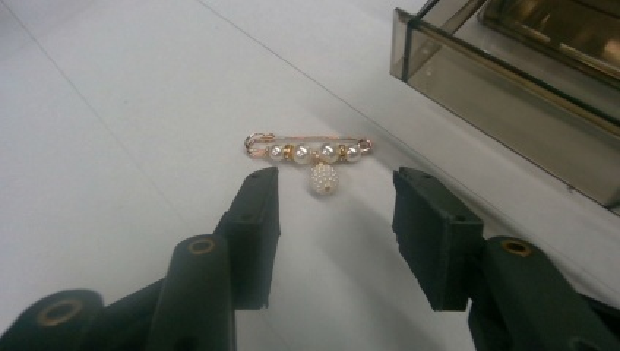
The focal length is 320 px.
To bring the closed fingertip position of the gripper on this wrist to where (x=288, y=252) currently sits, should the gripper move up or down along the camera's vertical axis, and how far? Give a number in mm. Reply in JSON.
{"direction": "down", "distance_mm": 24}

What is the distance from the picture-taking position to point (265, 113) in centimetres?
15.8

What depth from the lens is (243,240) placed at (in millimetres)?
70

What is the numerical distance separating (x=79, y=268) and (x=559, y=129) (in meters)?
0.18

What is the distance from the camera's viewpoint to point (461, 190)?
129 mm

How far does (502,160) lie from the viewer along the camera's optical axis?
13.3 cm

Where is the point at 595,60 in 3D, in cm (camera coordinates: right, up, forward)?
(12.3, 4.9, 13.6)

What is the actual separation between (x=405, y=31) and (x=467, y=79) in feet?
0.08

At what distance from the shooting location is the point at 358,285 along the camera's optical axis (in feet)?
0.39

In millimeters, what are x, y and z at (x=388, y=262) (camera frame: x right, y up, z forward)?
(30, -33, 121)

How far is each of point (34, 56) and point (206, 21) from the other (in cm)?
11.3

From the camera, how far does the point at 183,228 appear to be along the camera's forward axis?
0.14m

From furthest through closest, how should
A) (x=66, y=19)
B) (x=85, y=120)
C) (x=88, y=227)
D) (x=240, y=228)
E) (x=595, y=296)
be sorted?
(x=66, y=19)
(x=85, y=120)
(x=88, y=227)
(x=595, y=296)
(x=240, y=228)

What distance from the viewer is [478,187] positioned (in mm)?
129

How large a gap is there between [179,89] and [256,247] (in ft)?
0.44

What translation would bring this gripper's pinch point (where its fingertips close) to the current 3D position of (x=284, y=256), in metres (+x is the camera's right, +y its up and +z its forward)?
(-0.019, -0.026, 0.015)

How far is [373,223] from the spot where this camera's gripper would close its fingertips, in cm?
2.7

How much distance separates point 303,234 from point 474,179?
0.07 meters

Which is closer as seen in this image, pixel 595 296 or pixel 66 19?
pixel 595 296

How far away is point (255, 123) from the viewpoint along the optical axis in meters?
0.16

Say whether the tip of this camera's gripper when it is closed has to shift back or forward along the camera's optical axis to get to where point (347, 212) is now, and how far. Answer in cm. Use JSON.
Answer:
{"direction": "forward", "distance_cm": 1.9}

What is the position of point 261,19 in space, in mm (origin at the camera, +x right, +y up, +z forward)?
(-29, 92, 188)

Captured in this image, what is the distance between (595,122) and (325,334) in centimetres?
10.0

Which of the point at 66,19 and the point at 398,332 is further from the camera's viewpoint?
the point at 66,19

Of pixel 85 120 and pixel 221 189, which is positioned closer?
pixel 221 189

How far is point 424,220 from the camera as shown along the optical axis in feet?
0.25

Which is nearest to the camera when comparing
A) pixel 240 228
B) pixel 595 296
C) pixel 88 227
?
pixel 240 228
